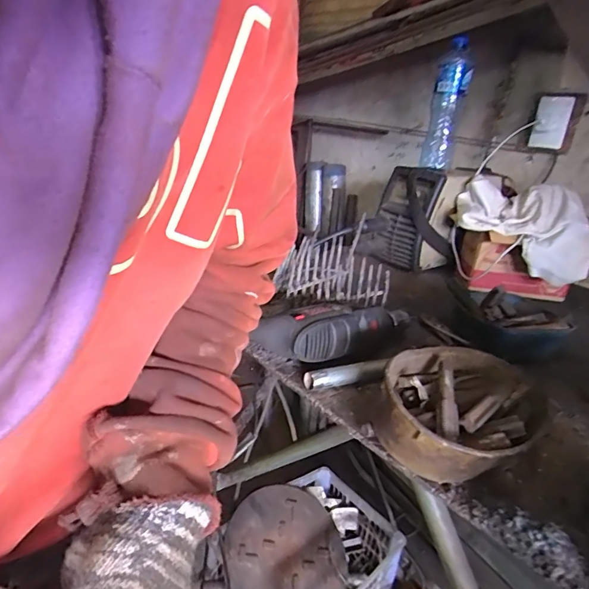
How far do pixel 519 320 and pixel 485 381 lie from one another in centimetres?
20.0

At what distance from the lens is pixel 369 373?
1.721ft

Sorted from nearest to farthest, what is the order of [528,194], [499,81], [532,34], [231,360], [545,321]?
[231,360] → [545,321] → [528,194] → [532,34] → [499,81]

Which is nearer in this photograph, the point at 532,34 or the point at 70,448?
the point at 70,448

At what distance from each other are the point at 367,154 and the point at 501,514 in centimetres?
123.4

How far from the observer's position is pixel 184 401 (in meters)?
0.281

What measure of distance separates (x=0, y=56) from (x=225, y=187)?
117 mm

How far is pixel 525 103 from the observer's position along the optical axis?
3.273ft

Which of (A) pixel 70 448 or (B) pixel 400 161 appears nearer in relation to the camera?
(A) pixel 70 448

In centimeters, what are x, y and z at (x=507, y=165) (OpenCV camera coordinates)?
(55.1, -33.3, 109.0)

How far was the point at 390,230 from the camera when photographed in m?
0.944

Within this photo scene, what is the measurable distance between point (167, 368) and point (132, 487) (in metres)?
0.078

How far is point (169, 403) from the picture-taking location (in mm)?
278

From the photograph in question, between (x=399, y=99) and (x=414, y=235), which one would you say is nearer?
(x=414, y=235)

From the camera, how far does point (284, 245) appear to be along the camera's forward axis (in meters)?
0.357

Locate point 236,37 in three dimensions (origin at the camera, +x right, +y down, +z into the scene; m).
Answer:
(-0.025, -0.112, 0.184)

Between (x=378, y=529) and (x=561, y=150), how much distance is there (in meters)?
1.026

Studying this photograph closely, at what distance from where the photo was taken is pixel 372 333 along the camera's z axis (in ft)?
1.882

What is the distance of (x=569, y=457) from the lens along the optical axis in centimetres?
44.3

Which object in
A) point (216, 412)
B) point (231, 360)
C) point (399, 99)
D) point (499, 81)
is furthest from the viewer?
point (399, 99)

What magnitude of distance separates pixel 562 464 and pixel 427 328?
1.008ft

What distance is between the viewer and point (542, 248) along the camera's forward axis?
2.556 ft

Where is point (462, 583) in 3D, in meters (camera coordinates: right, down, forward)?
(0.173, 0.297, 0.434)
